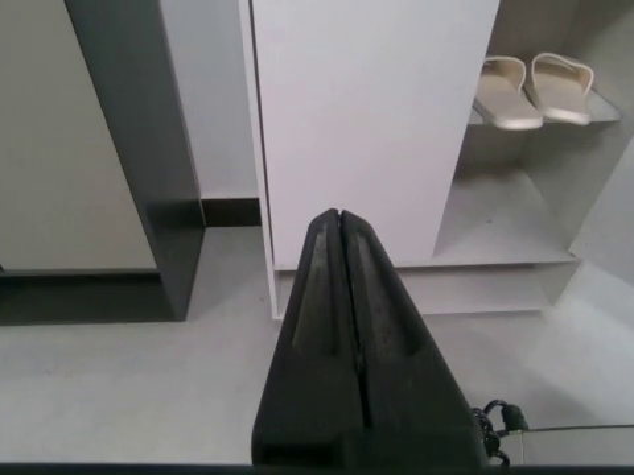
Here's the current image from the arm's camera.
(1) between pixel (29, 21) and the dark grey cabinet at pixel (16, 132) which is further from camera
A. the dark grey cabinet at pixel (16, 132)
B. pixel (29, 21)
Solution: A
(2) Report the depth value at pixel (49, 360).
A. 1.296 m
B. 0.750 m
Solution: B
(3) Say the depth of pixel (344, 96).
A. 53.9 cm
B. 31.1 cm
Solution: A
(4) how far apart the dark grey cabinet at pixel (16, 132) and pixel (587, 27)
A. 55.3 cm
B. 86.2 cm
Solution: B
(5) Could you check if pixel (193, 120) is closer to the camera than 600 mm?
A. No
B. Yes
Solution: A
